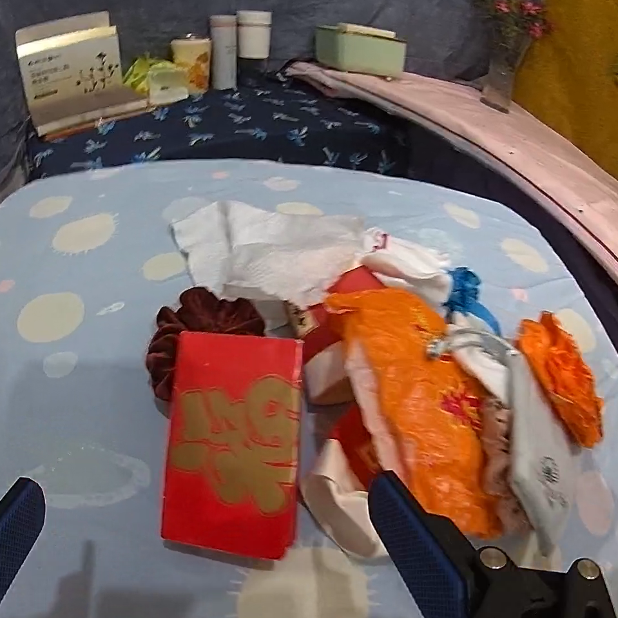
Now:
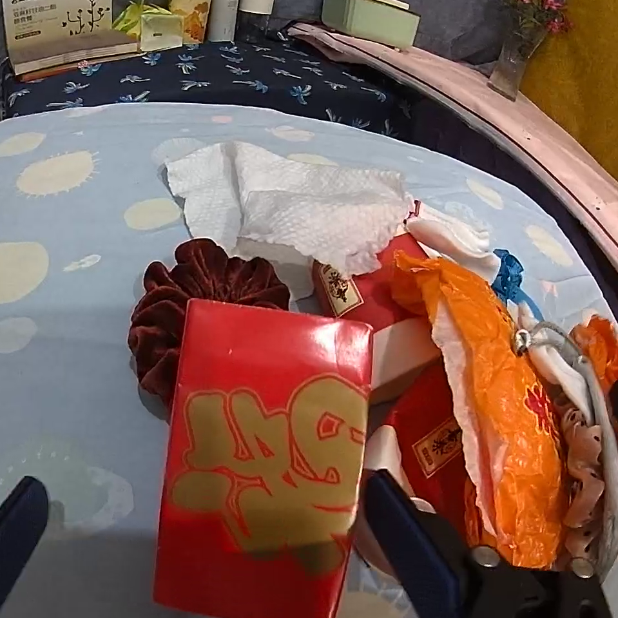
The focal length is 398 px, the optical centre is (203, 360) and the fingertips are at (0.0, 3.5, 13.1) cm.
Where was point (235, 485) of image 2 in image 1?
[212, 450]
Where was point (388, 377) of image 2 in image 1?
[335, 380]
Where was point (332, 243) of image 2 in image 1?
[292, 283]
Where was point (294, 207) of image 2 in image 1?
[264, 257]
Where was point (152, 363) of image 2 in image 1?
[161, 378]
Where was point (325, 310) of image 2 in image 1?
[293, 334]
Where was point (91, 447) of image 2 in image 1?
[119, 441]
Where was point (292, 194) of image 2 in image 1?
[267, 245]
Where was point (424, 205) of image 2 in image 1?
[391, 238]
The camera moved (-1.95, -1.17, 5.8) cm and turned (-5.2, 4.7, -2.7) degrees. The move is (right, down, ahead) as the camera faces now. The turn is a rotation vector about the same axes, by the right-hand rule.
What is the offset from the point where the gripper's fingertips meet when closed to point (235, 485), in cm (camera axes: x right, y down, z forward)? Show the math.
In image 1: (212, 450)
Lens distortion: small
With the camera's turn undone = (212, 450) rotated by (5.2, -4.7, 2.7) degrees = (176, 412)
Shift in y = 412 − 485 = -73 px
Pixels from centre = 412 − 360 = 52 px
Depth = (focal length × move down − pixels from centre × move ahead) ÷ shift = (398 × (-1.17) − 52 × 5.8) ÷ (-73) = (-465.66 − 301.6) ÷ (-73) = -767.26 ÷ (-73) = 10.5 cm
Right of the camera = (x − centre x) × depth ÷ focal length = (235 − 203) × 10.5 ÷ 398 = 0.8 cm
Down from the camera = (y − centre y) × depth ÷ focal length = (485 − 360) × 10.5 ÷ 398 = 3.3 cm
Offset = (right, down, depth) − fingertips = (0.8, 3.3, 10.5) − (0.0, 3.5, 13.1) = (0.8, -0.2, -2.6) cm
Between the fingers? yes
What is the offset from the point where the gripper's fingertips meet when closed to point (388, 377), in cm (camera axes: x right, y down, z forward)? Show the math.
In image 1: (335, 380)
Lens distortion: too large to triangulate
Depth ≈ 13.7 cm
Right of the camera ≈ 6.9 cm
Down from the camera ≈ 0.7 cm
Offset = (right, down, depth) − fingertips = (6.9, 0.7, 13.7) − (0.0, 3.5, 13.1) = (6.9, -2.8, 0.6) cm
Between the fingers? no
